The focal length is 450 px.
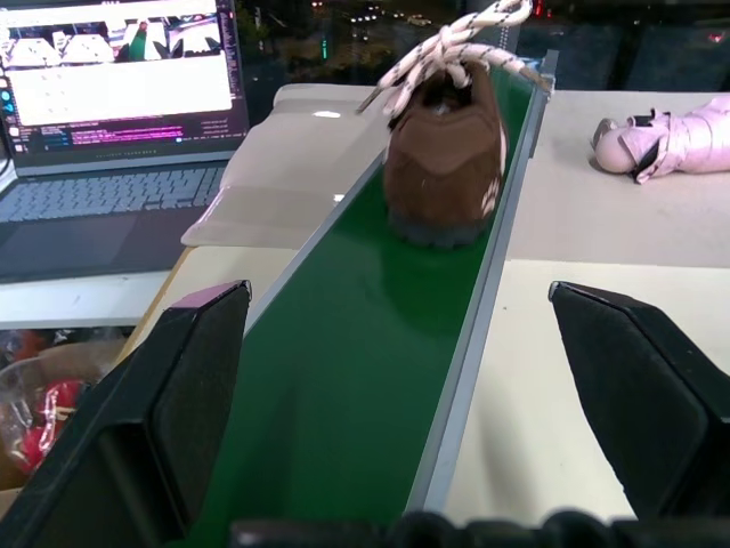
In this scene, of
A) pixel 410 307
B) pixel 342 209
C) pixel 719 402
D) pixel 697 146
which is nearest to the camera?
pixel 719 402

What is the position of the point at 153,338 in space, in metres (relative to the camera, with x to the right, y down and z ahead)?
(-0.034, 0.010, 0.072)

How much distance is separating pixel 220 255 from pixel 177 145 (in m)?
0.34

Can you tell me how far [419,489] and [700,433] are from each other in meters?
0.07

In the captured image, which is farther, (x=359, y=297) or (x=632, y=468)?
(x=359, y=297)

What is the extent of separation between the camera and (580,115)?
499mm

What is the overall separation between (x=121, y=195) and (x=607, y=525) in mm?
599

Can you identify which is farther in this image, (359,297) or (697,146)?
(697,146)

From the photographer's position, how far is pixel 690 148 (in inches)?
14.61

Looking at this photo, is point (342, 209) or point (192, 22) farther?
point (192, 22)

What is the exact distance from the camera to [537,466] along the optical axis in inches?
7.77

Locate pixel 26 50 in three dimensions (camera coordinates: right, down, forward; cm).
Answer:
(-42.0, -27.6, 55.1)

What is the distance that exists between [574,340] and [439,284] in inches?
3.38

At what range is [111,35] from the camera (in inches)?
21.74

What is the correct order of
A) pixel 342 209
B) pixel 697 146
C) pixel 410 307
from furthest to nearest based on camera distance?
pixel 697 146
pixel 342 209
pixel 410 307

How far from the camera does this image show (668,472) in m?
0.07

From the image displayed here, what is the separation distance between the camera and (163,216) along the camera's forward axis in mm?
500

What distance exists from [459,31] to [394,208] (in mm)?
86

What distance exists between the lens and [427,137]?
201mm

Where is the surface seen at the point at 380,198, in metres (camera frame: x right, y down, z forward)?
(0.008, -0.039, 0.235)

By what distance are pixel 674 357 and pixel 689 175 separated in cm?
41.8

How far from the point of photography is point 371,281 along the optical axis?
184mm

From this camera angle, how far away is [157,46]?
55.8 centimetres
